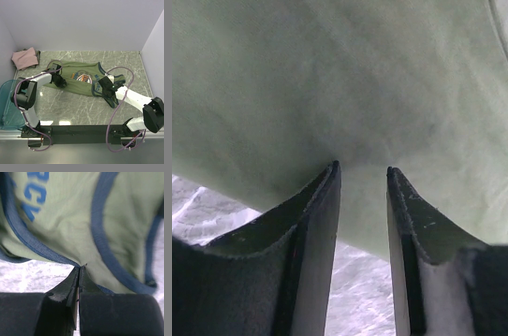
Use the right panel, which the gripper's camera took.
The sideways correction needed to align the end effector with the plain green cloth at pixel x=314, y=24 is 1.4 cm to the left.
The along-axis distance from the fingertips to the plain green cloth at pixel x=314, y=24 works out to 1.8 cm.
